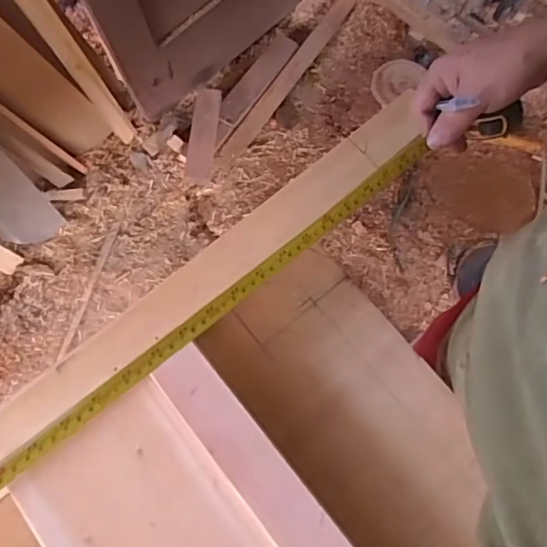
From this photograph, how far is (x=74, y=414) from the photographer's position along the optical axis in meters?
0.390

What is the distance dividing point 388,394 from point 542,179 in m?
1.238

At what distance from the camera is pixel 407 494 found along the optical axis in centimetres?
56.9

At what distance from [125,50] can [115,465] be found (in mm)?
1146

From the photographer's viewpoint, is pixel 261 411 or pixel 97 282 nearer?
pixel 261 411

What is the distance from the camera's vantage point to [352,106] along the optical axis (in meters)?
1.635

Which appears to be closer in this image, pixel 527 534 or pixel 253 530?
pixel 527 534

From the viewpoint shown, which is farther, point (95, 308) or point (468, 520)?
point (95, 308)

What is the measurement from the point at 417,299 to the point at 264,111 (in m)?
0.714

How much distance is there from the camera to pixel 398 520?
0.560 metres

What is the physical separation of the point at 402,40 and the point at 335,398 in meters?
1.409

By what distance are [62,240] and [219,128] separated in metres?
0.551

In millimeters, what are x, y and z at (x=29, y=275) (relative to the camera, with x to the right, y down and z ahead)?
(-664, -2, 1454)

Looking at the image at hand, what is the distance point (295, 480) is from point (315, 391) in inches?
4.43

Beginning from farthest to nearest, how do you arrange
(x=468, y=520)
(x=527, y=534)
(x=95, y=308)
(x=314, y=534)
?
(x=95, y=308), (x=468, y=520), (x=314, y=534), (x=527, y=534)

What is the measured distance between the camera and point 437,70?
0.479 m

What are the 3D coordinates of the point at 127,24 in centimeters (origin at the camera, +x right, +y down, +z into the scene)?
(-36.5, -62.4, 126.3)

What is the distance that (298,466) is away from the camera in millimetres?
572

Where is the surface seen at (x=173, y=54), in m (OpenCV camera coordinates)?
(-0.282, -0.618, 1.438)

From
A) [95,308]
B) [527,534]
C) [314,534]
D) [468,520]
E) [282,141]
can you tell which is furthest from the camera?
[282,141]

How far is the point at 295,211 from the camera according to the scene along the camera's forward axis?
0.550 metres

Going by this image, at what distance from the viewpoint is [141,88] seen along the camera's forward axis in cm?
145.6

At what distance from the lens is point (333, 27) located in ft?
5.535
